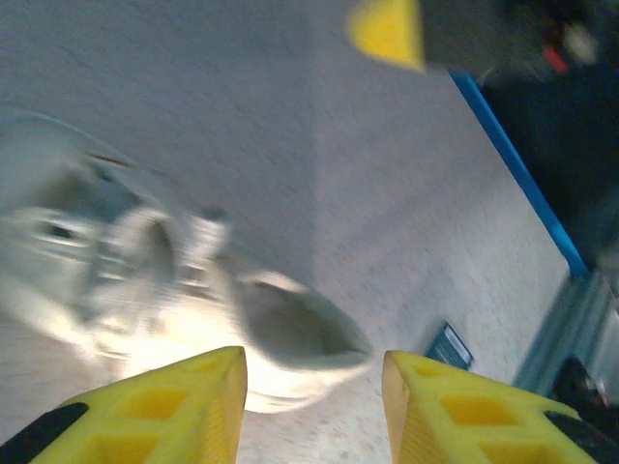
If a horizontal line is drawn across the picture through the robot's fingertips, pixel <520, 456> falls below it.
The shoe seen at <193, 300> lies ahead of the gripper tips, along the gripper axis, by 7.1 centimeters.
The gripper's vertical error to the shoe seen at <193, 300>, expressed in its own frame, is 3.4 centimeters down.
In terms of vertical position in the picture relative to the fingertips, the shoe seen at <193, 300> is further up.
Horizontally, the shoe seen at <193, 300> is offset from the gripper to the left.
